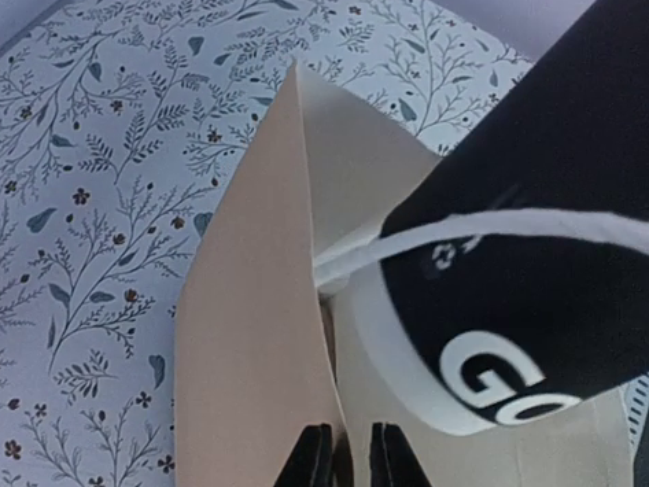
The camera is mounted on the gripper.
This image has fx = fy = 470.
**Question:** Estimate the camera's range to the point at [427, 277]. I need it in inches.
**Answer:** Roughly 3.6 in

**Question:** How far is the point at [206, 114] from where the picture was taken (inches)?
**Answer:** Roughly 17.8 in

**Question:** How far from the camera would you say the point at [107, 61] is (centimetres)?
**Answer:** Roughly 45.8 cm

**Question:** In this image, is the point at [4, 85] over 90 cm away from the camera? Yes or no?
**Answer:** No

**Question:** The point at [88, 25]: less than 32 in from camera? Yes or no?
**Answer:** Yes

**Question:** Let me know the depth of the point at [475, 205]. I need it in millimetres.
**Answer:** Roughly 81 mm

